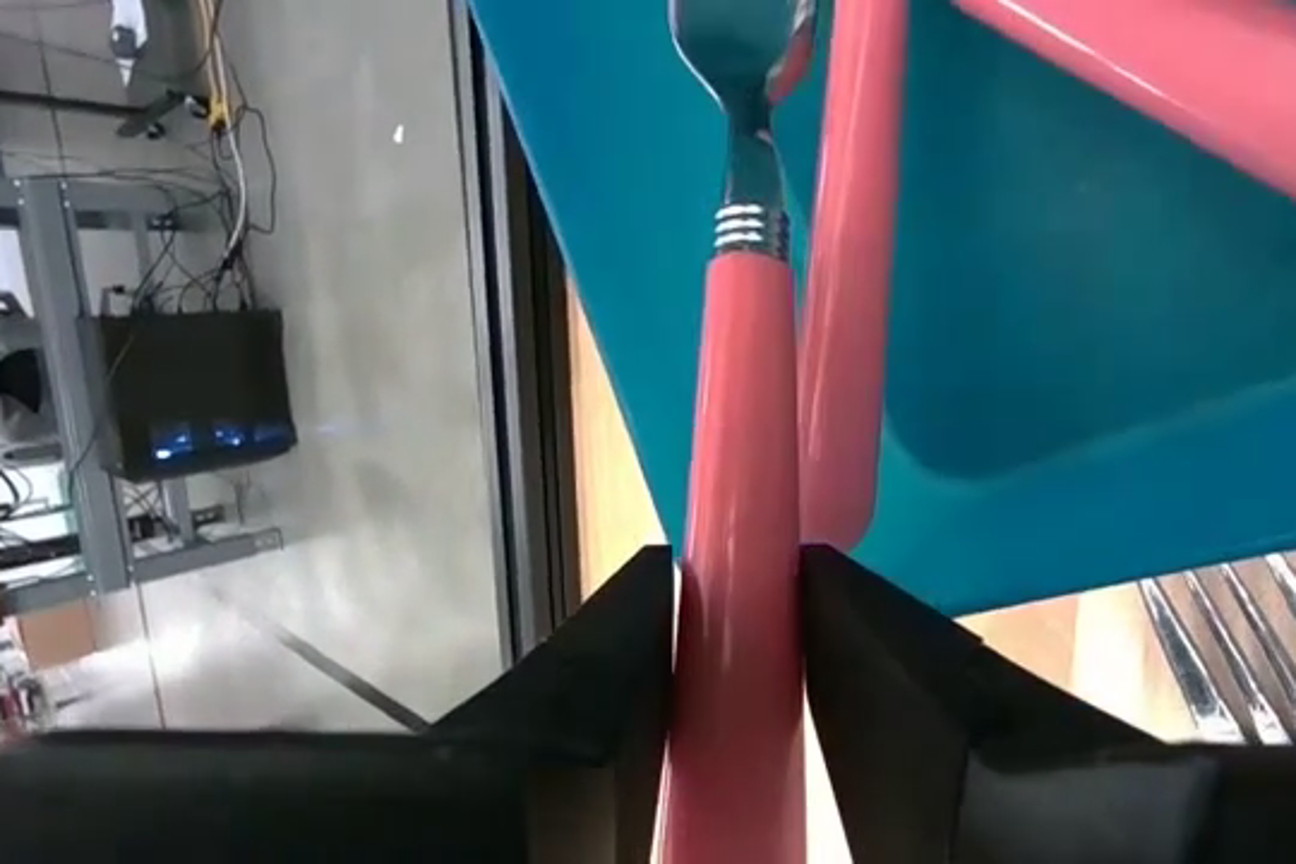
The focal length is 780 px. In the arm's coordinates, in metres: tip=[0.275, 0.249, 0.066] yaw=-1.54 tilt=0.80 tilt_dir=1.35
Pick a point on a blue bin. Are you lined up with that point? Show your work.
Blue bin: pixel (1158, 339)
Going straight down, the gripper lands at: (932, 497)
Gap right in the image ≈ 0.033 m
Gap up in the image ≈ 0.031 m
Image right, in the arm's axes = (cos(yaw), sin(yaw)) = (cos(-1.54), sin(-1.54)) = (0.031, -1.000)
Image up, in the arm's axes = (-sin(yaw), cos(yaw)) = (1.000, 0.031)
Move = gap right · image right + gap up · image up = 0.033 · (0.031, -1.000) + 0.031 · (1.000, 0.031) = (0.032, -0.032) m
New position = tip + move = (0.275, 0.249) + (0.032, -0.032) = (0.307, 0.217) m
Distance to move = √(0.032² + (-0.032)²) = 0.045 m
Lined up (within 0.02 m)? 0.045 ≥ 0.02, so no
